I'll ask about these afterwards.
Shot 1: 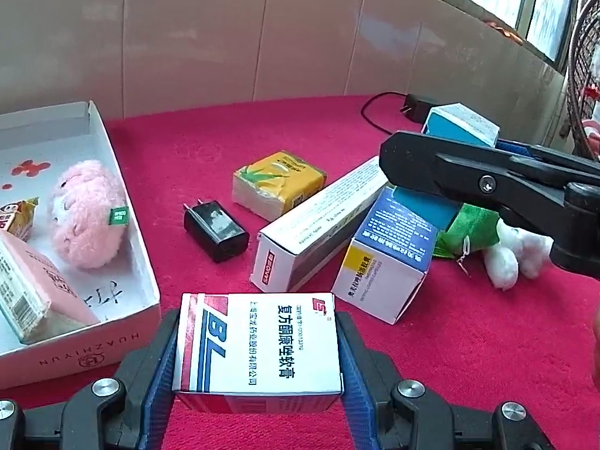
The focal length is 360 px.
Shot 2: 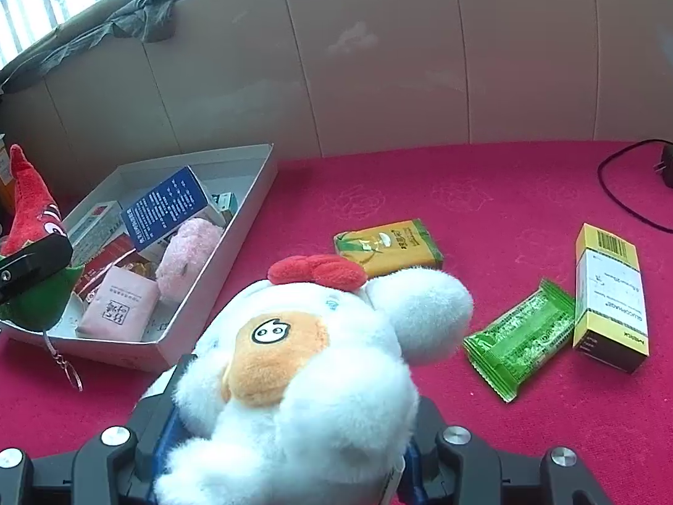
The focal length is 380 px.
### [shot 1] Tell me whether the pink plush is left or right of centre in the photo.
left

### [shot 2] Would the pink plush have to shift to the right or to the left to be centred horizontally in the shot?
right

